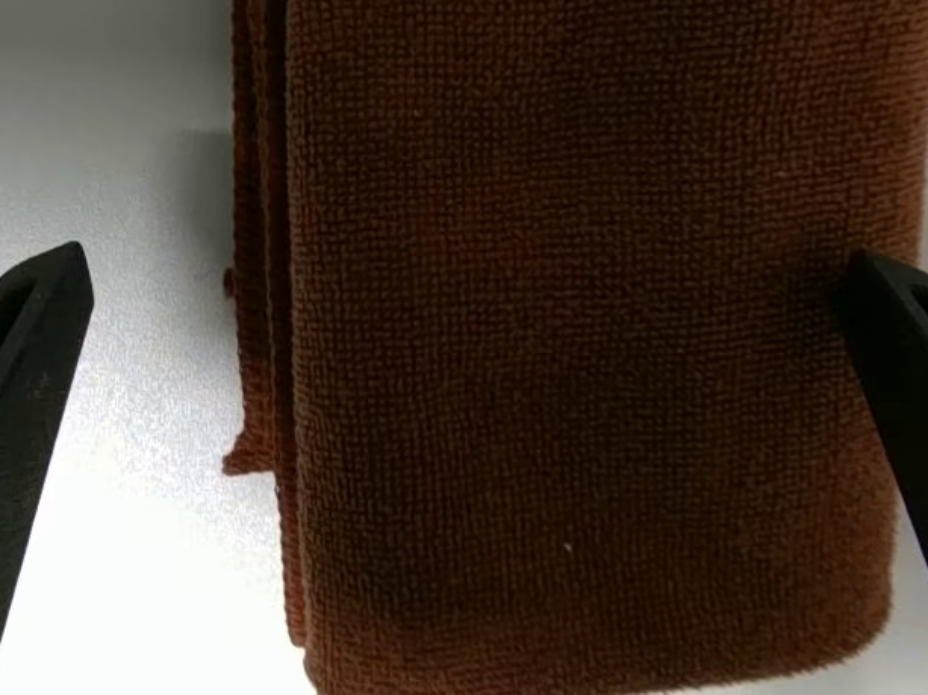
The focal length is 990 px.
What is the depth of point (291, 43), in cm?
12.7
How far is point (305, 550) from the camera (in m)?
0.15
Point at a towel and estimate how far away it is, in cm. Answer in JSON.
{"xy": [597, 227], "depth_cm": 12.9}
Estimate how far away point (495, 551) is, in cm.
14.0
